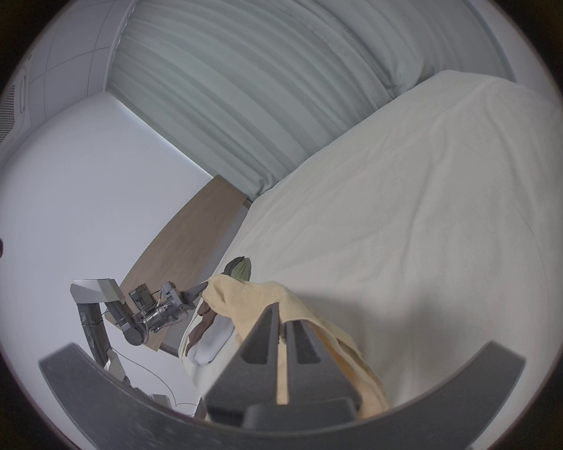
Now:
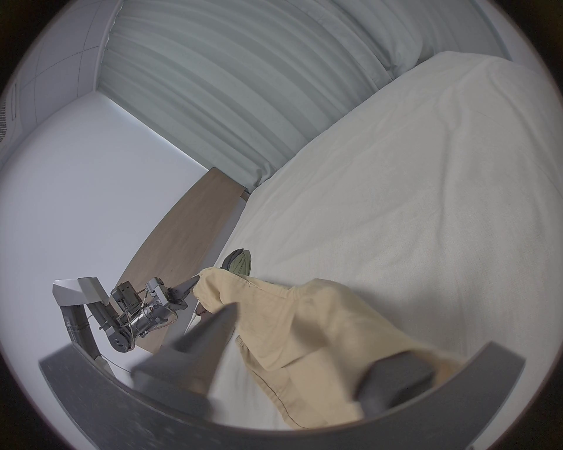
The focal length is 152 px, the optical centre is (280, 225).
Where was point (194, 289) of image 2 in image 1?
[204, 292]
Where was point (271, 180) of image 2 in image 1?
[272, 192]
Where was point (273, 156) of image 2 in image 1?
[275, 167]
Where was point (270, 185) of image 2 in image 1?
[271, 195]
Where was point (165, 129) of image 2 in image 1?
[173, 136]
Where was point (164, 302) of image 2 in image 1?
[179, 303]
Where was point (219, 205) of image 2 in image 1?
[222, 212]
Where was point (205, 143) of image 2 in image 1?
[211, 152]
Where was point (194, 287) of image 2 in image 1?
[203, 291]
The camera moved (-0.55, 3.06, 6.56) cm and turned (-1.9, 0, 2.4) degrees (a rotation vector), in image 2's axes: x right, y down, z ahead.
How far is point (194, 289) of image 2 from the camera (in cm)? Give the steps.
Match in image 1: (204, 292)
Lens distortion: too large to triangulate
Depth by eye: about 30.7 cm
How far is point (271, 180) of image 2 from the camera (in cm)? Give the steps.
Match in image 1: (272, 192)
Lens distortion: small
Corrected for the turn = (272, 192) rotated by (1.9, 0, -2.4) degrees = (270, 187)
Parallax in y = 187 - 180 = 7 px, too small to triangulate
Depth by eye: about 117.6 cm
